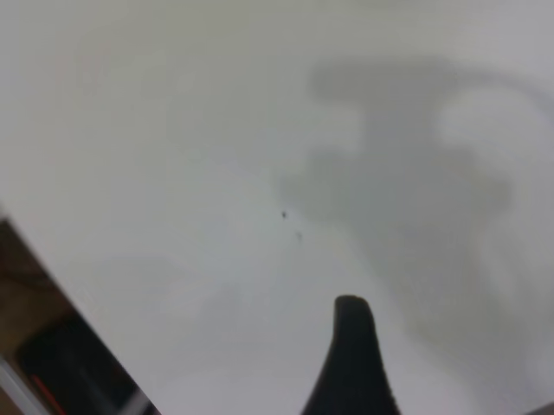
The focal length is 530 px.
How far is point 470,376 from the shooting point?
418mm

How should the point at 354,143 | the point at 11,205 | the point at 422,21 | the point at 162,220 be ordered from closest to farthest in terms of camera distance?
1. the point at 422,21
2. the point at 354,143
3. the point at 162,220
4. the point at 11,205

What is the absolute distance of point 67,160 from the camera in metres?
0.47

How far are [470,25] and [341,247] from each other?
18.3 cm

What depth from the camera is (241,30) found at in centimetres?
40.1

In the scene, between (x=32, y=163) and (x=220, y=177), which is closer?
(x=220, y=177)

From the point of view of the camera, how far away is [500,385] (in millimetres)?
413

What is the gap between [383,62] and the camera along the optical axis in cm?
37.9

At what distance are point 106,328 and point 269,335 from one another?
0.16m

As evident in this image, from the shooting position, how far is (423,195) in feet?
1.29

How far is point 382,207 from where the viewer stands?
1.322 feet

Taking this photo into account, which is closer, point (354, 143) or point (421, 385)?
point (354, 143)

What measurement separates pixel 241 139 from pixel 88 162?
5.61 inches

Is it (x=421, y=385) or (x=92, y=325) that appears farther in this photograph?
(x=92, y=325)

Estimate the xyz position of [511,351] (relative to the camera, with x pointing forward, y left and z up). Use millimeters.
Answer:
(404, -172, -104)

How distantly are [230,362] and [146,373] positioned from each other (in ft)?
0.29

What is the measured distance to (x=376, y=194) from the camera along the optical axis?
0.40 meters

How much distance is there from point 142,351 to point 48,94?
0.24 meters

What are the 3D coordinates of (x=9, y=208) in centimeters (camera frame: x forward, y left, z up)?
(49.6, 25.3, 0.5)

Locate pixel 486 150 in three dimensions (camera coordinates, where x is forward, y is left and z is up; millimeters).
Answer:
(374, -142, 44)

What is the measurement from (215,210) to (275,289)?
8.3 cm

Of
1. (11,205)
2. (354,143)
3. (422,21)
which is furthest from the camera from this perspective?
(11,205)

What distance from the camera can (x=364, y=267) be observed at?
418 millimetres
